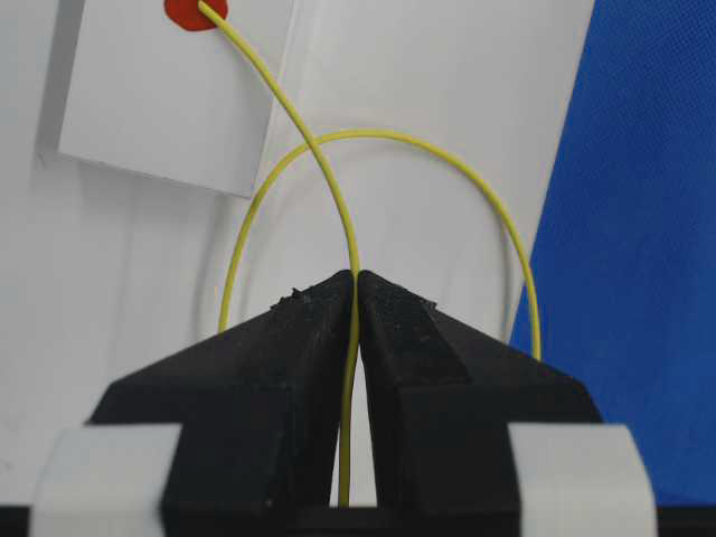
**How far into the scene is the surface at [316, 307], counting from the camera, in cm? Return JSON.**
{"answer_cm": 12.1}

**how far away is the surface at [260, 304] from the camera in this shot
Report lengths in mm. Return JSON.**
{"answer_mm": 225}

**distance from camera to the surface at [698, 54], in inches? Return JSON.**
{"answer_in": 9.0}

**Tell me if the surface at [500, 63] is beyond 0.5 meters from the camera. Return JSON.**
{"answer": false}

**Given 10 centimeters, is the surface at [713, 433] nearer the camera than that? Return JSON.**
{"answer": false}

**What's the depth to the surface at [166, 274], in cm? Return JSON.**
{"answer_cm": 21.9}

